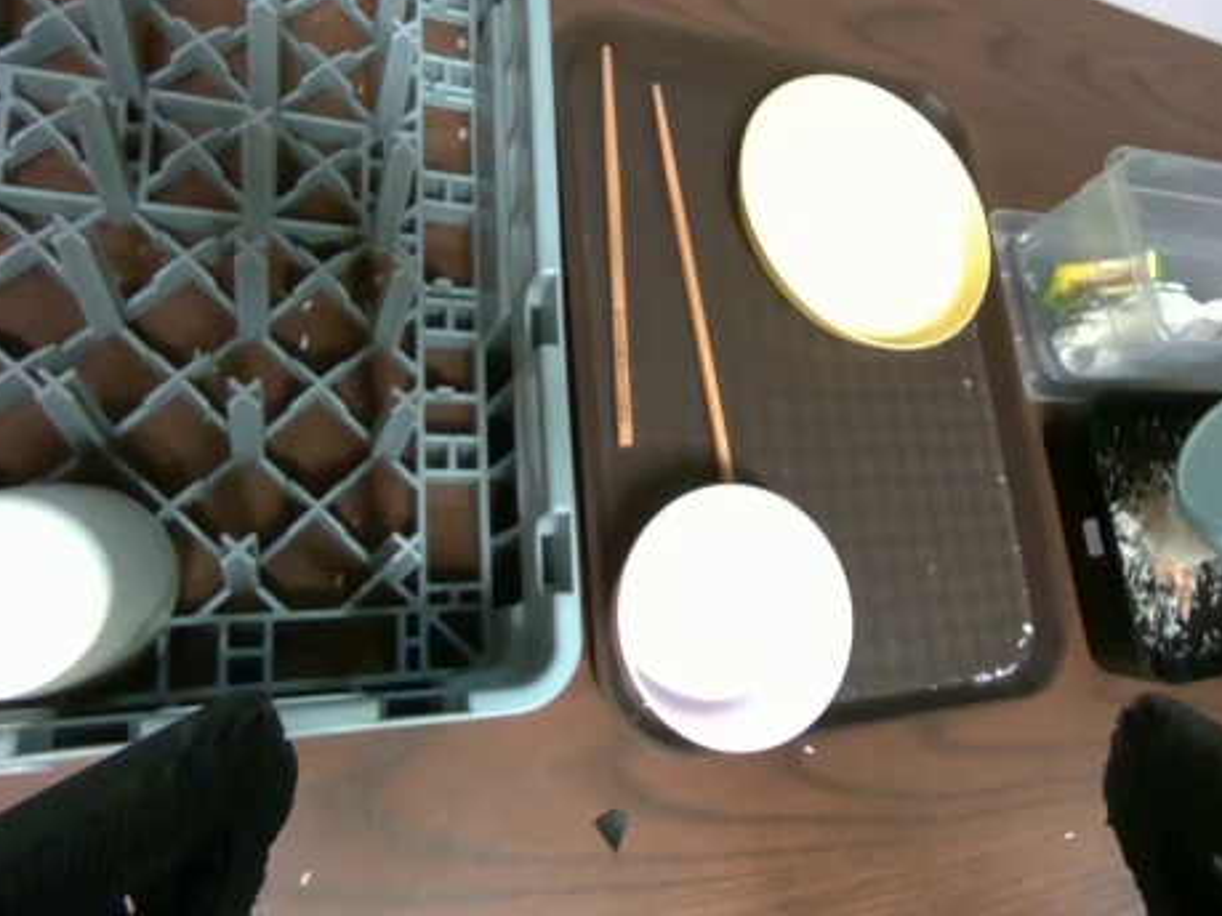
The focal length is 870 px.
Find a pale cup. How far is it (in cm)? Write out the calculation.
Location: (3, 592)
Edge pixels: (17, 488), (17, 701)
Span in the image = 701 - 488 = 213 px
Real span ≈ 5.9 cm
Depth = focal length · real span / span in the image = 870 · 5.9 / 213 = 24.1 cm
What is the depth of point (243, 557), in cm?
34.3
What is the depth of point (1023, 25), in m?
0.681
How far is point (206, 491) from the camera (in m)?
0.349
